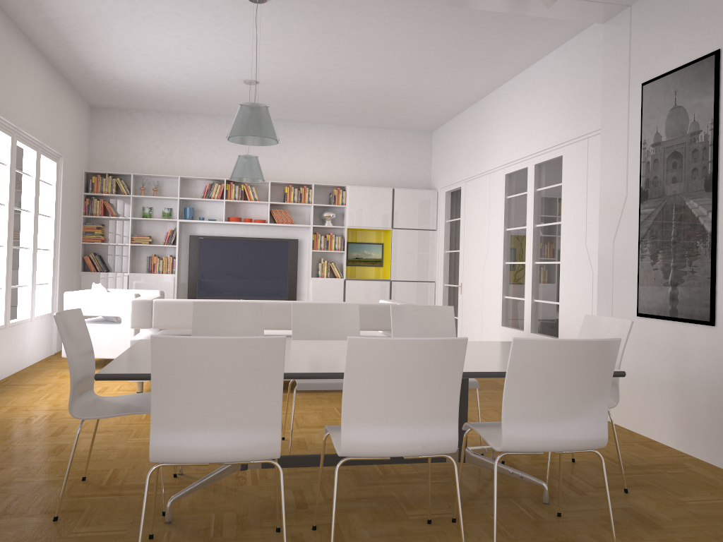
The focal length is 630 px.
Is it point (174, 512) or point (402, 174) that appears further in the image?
point (402, 174)

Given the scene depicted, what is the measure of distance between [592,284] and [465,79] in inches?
124

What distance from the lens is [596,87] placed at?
18.7 ft

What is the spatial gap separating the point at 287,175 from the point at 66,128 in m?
3.27

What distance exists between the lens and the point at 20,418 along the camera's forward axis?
464cm

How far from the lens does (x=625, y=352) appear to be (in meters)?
4.90

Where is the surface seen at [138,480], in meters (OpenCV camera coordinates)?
(-1.20, 1.20, 3.38)

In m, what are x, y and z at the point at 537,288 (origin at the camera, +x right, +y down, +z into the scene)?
(1.91, 0.33, 6.78)

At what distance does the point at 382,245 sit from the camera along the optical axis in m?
10.2

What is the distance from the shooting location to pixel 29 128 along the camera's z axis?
21.9 ft

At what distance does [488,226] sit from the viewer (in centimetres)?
803

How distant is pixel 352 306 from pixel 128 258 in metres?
6.10

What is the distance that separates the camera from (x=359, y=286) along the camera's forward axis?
9817 mm

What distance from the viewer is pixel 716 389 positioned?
13.0ft

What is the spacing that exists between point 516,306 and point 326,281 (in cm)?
339

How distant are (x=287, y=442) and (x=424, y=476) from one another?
1.04 m

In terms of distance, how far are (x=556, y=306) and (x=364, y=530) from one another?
4123mm

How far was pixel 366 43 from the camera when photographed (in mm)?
6444

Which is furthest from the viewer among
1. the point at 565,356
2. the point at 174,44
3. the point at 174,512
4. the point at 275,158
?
the point at 275,158

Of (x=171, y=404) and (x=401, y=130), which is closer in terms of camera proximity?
(x=171, y=404)

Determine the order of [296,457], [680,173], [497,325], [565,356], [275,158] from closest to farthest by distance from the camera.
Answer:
[565,356]
[296,457]
[680,173]
[497,325]
[275,158]

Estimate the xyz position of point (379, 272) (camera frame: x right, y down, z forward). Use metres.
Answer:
(0.29, 0.24, 10.20)

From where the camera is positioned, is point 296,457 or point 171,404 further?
point 296,457
